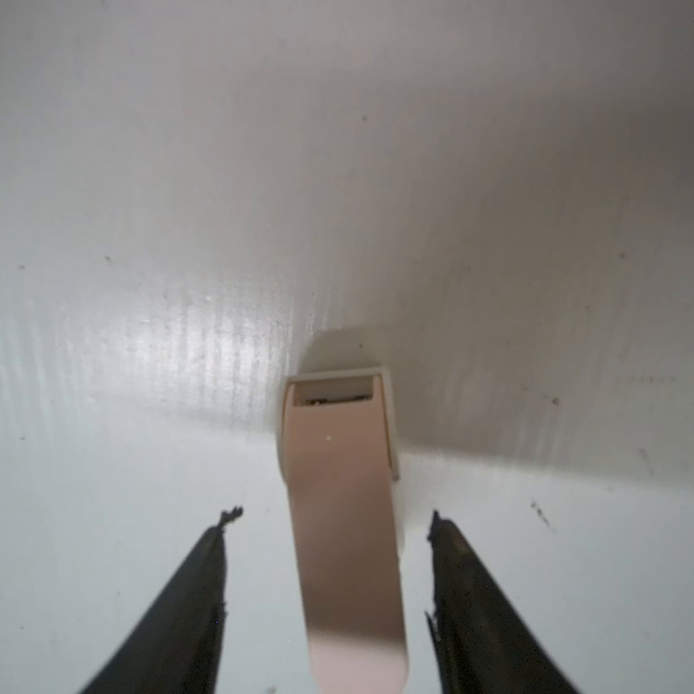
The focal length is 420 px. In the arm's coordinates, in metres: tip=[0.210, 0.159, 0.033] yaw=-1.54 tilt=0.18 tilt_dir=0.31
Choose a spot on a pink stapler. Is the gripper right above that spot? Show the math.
Pink stapler: at (338, 465)
Going straight down, the gripper lands at: (324, 551)
Offset right in the picture: about 0.003 m
Offset up in the picture: about 0.024 m
Picture right, in the arm's axes = (cos(yaw), sin(yaw)) = (cos(-1.54), sin(-1.54)) = (0.031, -1.000)
Picture up, in the arm's axes = (-sin(yaw), cos(yaw)) = (1.000, 0.031)
Move = offset right * picture right + offset up * picture up = 0.003 * (0.031, -1.000) + 0.024 * (1.000, 0.031) = (0.024, -0.002) m
Target = tip + move = (0.210, 0.159) + (0.024, -0.002) = (0.234, 0.157) m
Distance to move = sqrt(0.024^2 + (-0.002)^2) = 0.024 m
Lined up (within 0.02 m)? 0.024 >= 0.02, so no
